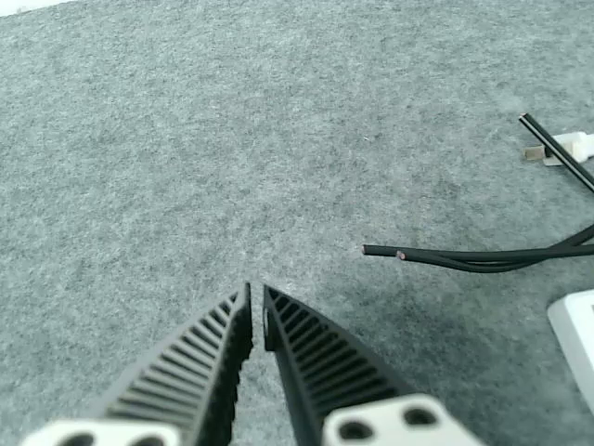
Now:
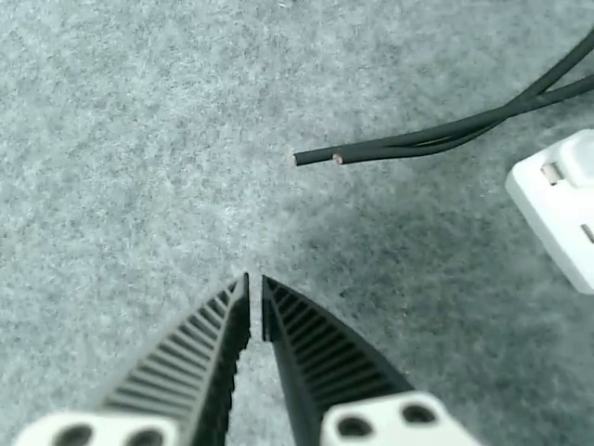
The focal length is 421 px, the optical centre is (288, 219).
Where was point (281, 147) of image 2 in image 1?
[346, 243]
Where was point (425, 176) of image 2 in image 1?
[469, 293]
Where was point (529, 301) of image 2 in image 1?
[560, 427]
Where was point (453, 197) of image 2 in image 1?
[493, 316]
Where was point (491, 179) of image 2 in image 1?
[529, 308]
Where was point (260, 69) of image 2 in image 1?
[339, 180]
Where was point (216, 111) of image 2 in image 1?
[297, 204]
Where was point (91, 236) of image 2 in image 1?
[163, 283]
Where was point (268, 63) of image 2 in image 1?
[347, 178]
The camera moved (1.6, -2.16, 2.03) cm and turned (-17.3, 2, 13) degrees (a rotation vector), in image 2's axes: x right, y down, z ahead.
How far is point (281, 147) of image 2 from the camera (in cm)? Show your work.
Match in image 1: (346, 243)
Lens distortion: small
Corrected for the turn = (346, 243) rotated by (17.3, -2, -13) degrees = (322, 102)
Shift in y = 102 - 147 = -45 px
Pixels from centre = 102 - 219 = -117 px
Depth = (focal length * move down - pixels from centre * move ahead) / shift = (421 * (-2.16) - (-117) * 2.03) / (-45) = (-909.36 - (-237.51)) / (-45) = -671.85 / (-45) = 14.9 cm
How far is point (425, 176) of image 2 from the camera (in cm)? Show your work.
Match in image 1: (469, 293)
Lens distortion: small
Corrected for the turn = (469, 293) rotated by (17.3, -2, -13) degrees = (451, 125)
Shift in y = 125 - 176 = -51 px
Pixels from centre = 125 - 219 = -94 px
Depth = (focal length * move down - pixels from centre * move ahead) / shift = (421 * (-2.16) - (-94) * 2.03) / (-51) = (-909.36 - (-190.82)) / (-51) = -718.54 / (-51) = 14.1 cm
